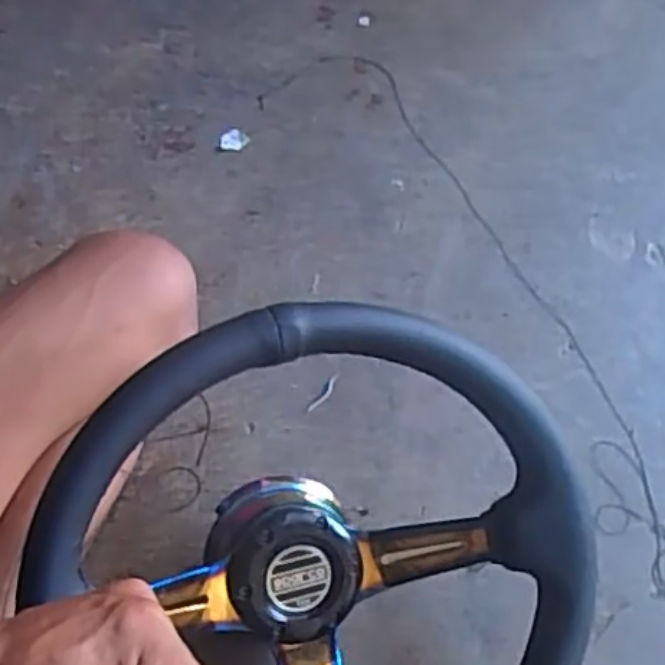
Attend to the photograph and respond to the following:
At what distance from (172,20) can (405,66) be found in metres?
0.22

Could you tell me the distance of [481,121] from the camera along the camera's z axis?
834 millimetres

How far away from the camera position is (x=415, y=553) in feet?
1.85

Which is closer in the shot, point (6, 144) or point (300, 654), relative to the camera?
point (300, 654)

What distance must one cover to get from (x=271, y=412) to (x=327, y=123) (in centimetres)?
28.7

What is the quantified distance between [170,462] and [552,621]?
0.919 ft

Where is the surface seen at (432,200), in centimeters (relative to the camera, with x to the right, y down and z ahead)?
(8.2, -11.0, 78.8)

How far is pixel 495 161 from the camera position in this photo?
816 millimetres

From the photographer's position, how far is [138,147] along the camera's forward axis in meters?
0.77

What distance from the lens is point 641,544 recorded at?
2.172ft

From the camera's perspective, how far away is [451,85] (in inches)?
33.45

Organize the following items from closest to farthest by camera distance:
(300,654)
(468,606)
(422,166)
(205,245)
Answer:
1. (300,654)
2. (468,606)
3. (205,245)
4. (422,166)

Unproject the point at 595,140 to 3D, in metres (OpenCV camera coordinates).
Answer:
(0.227, -0.166, 0.841)

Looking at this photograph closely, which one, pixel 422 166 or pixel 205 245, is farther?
pixel 422 166

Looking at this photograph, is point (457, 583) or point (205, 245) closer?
point (457, 583)

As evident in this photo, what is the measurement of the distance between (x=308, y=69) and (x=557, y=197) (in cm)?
24.9

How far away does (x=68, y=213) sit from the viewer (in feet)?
2.39

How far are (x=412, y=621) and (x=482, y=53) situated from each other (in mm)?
529

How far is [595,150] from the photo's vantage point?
837 mm

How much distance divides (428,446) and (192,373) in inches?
10.67

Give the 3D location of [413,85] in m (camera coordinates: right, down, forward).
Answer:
(0.069, -0.220, 0.842)

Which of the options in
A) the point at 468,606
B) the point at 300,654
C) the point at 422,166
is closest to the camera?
the point at 300,654

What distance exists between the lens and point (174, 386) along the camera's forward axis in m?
0.45
